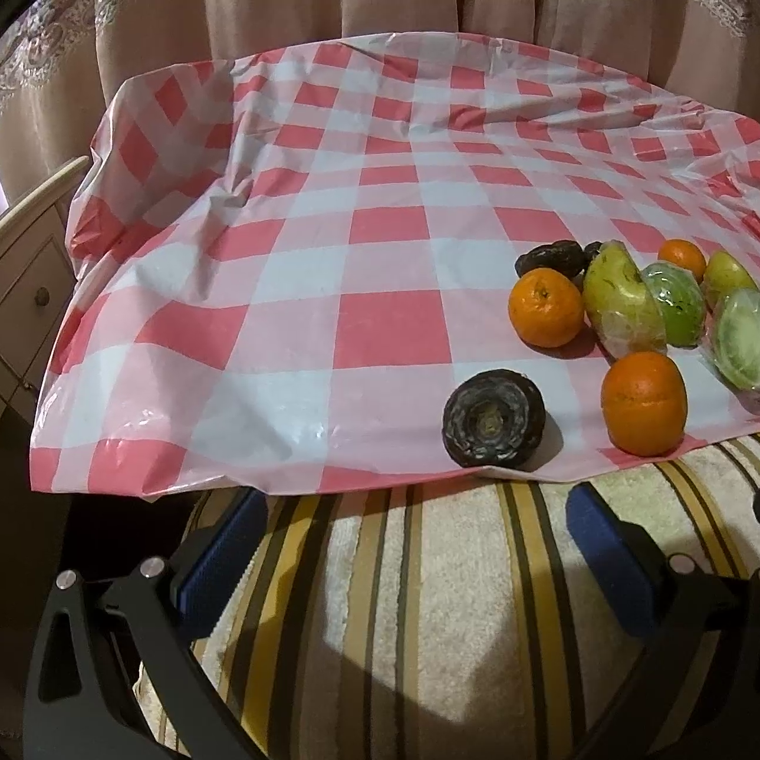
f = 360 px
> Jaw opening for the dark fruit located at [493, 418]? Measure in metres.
Looks like 0.038 metres.
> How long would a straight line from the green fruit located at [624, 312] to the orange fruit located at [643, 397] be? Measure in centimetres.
About 3.9 centimetres, straight-line.
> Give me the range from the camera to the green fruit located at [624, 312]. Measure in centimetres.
Around 13.4 centimetres.
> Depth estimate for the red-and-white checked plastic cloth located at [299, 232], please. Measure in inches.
About 9.7 inches from the camera.
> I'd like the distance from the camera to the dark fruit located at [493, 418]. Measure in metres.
0.129 metres.
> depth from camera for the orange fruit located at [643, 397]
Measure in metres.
Maybe 0.119 metres.
